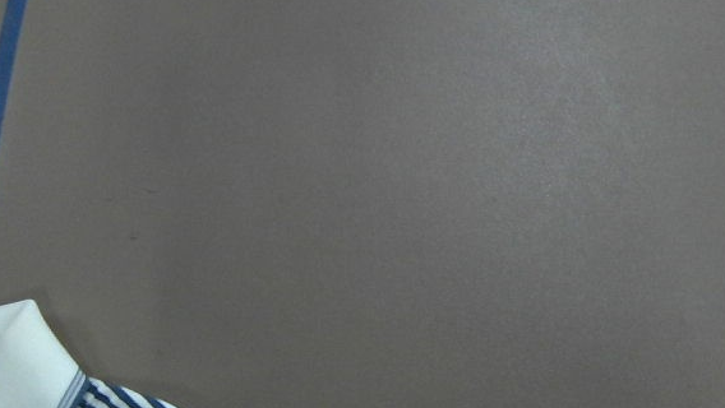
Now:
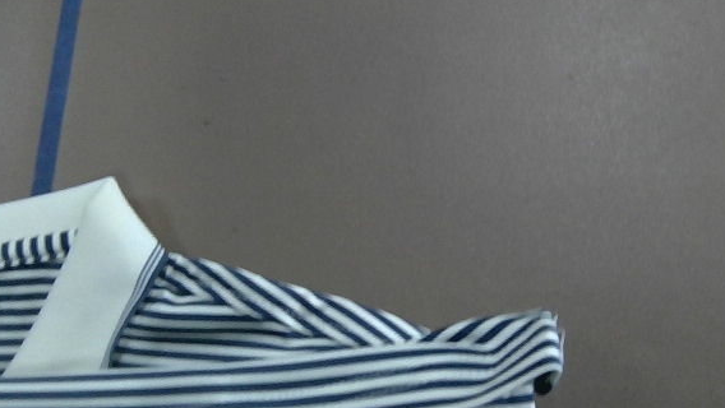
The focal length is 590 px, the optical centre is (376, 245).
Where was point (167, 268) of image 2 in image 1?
[88, 396]
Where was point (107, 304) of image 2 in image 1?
out of view
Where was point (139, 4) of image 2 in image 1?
[65, 114]
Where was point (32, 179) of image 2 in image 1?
out of view
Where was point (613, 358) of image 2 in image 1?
out of view
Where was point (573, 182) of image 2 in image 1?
[496, 309]
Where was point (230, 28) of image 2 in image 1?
[158, 143]
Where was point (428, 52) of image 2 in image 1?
[355, 173]
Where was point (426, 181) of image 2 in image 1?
[354, 306]
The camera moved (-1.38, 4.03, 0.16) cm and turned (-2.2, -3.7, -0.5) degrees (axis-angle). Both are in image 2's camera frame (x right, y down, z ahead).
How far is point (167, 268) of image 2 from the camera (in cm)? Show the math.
Same point in image 1: (88, 396)
Lens distortion: small
With the camera's turn undone = (88, 396) rotated by (2.2, 3.7, 0.5) degrees = (135, 366)
Parallax in y = 366 - 268 = 98 px
Pixels from centre = 366 - 245 = 121 px
Depth = (focal length · move down - pixels from centre · move ahead) / parallax = (590 · 4.03 - 121 · 0.16) / 98 = (2377.7 - 19.36) / 98 = 2358.34 / 98 = 24.1 cm
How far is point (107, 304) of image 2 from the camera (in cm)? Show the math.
Same point in image 1: out of view, so can't triangulate
Depth ≈ 23.1 cm
